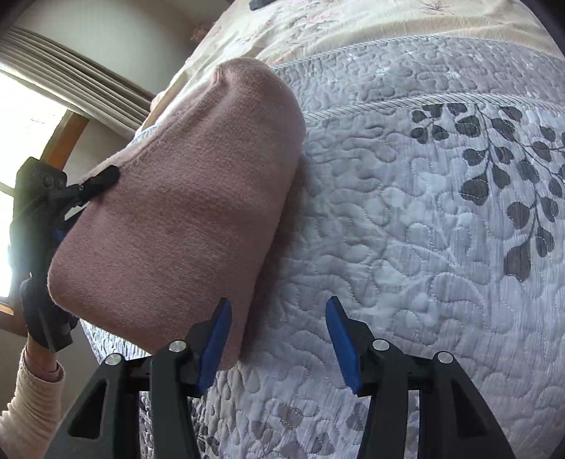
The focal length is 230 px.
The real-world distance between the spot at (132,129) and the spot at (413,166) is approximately 142.9 centimeters.
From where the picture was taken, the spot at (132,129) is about 103.9 centimeters away.
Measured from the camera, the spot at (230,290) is 16.9 centimeters away.
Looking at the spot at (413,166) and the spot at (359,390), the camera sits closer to the spot at (359,390).
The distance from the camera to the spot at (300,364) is 15.7 centimeters.
